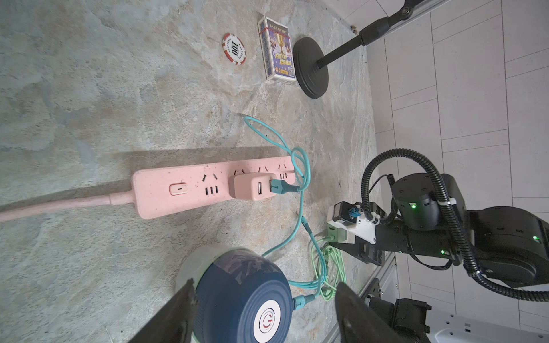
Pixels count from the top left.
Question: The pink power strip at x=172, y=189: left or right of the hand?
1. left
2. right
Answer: 1

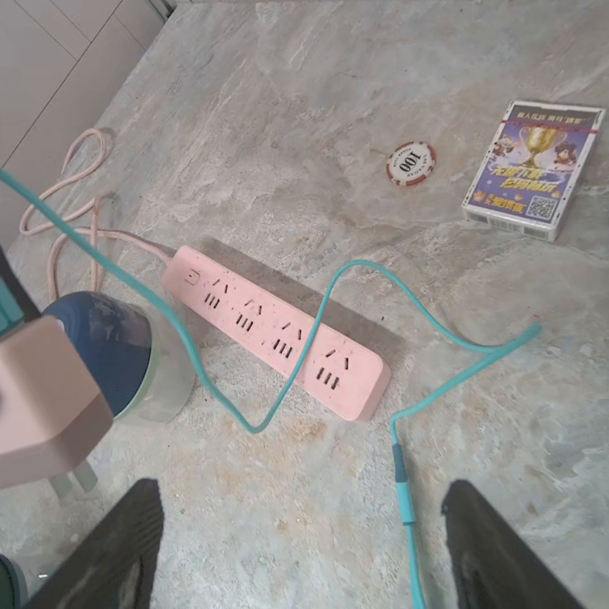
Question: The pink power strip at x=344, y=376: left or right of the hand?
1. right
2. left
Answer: 1

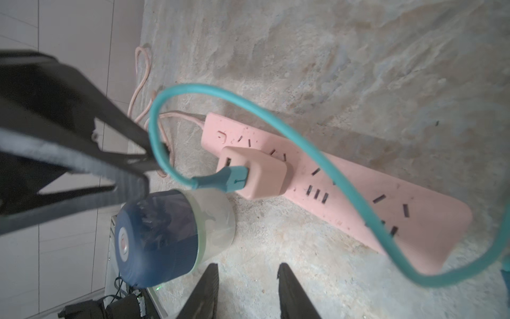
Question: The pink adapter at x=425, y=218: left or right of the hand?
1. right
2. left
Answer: 1

